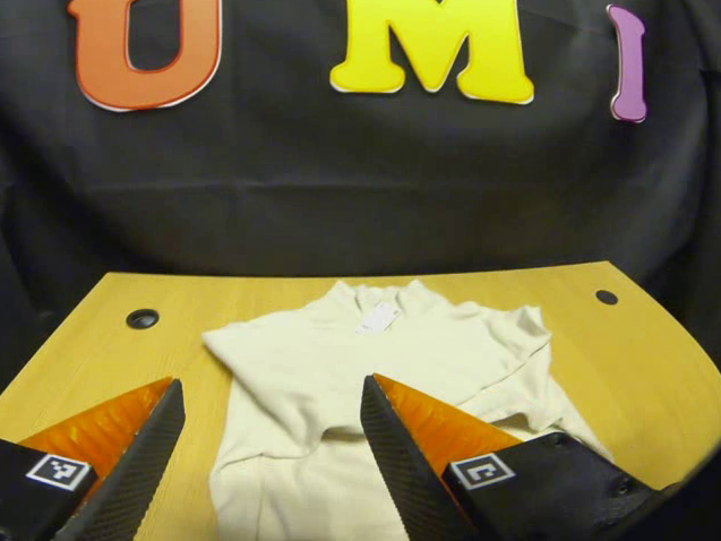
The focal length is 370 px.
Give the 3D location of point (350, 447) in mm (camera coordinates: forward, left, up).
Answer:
(329, 0, -204)

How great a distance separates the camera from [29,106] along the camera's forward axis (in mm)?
317

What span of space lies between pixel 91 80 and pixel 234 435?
55.6 cm

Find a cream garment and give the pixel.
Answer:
(340, 409)

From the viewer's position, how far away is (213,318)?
543 mm

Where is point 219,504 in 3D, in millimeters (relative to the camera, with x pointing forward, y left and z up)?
(247, 109, -248)

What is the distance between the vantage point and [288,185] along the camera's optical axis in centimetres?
49.5

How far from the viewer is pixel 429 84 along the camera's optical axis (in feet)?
1.473

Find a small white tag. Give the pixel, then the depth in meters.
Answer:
(377,316), 0.559 meters

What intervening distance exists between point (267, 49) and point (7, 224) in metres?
0.585

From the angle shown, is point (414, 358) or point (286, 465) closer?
point (286, 465)

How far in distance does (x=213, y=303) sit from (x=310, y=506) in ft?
1.384

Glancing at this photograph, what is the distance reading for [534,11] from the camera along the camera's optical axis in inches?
16.15

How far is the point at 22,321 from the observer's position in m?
0.530

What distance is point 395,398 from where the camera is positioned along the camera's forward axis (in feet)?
0.413

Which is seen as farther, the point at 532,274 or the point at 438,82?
the point at 532,274

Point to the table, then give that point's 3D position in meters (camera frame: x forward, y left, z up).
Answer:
(102, 352), at (0.428, 0.373, -0.153)

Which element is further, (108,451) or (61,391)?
(61,391)

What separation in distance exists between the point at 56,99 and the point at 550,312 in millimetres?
904

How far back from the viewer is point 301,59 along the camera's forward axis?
396 mm
